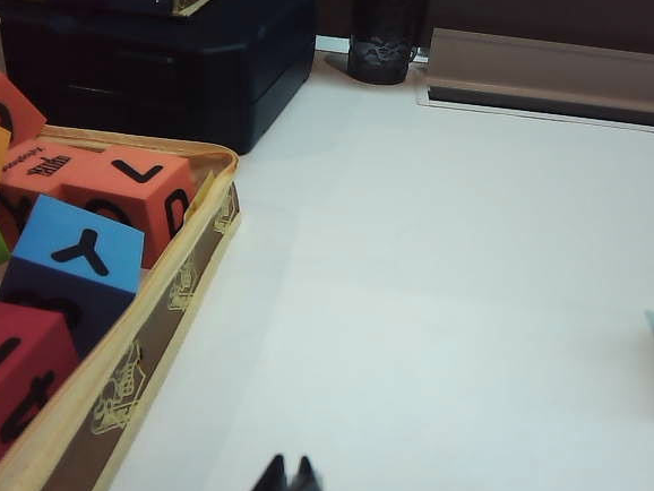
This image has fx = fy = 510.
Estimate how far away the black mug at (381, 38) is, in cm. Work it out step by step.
True size ≈ 7.7 cm
Endpoints: (351, 36), (415, 42)
Apparent size = sqrt((415 - 351)^2 + (42 - 36)^2) = 64 px
Depth = focal length * true size / apparent size = 510 * 7.7 / 64 = 61.4 cm
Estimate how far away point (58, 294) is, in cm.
22.0
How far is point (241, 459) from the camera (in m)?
0.222
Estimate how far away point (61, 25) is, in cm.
38.3
